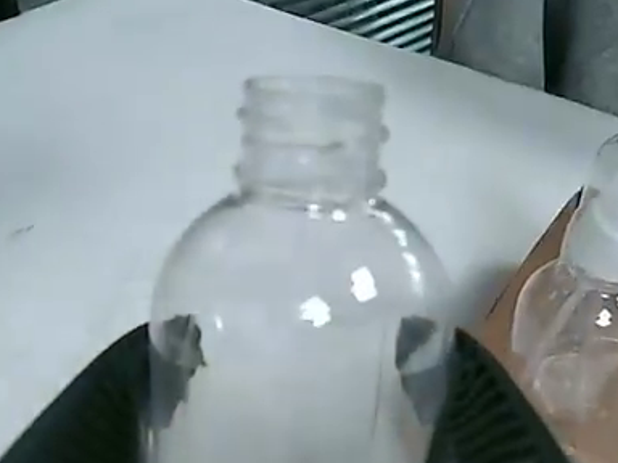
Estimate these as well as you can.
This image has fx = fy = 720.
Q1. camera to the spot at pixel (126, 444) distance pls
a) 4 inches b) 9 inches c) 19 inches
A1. a) 4 inches

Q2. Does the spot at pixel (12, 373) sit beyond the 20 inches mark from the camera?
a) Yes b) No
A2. b) No

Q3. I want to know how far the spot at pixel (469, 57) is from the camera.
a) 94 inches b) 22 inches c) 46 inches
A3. b) 22 inches

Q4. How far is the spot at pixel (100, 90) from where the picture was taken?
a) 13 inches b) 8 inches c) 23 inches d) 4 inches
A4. c) 23 inches

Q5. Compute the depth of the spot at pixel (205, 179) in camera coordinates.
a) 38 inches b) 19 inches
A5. b) 19 inches

